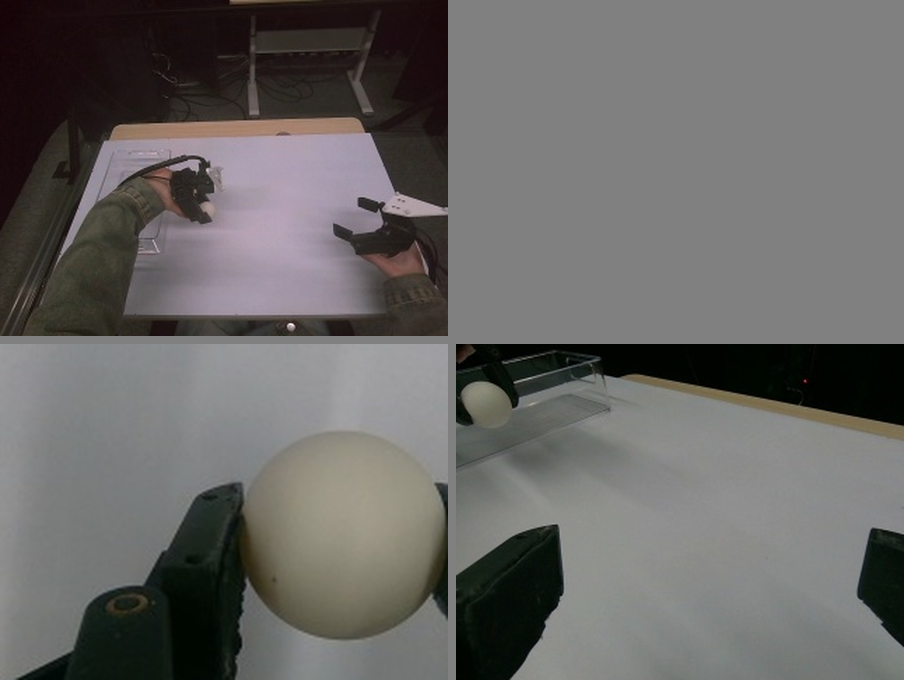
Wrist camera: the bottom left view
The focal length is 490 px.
What's the camera depth reading for the white ball near (341, 533)? Report lengths in inches. Digits only. 2.9
depth of point (263, 629) relative to point (355, 452), how much more
Report lengths in inches. Digits only. 4.5
Which sits closer to the camera, point (146, 524) or point (176, 586), in this frame? point (176, 586)
Which is the more faraway one, point (198, 588) or point (32, 418)? point (32, 418)
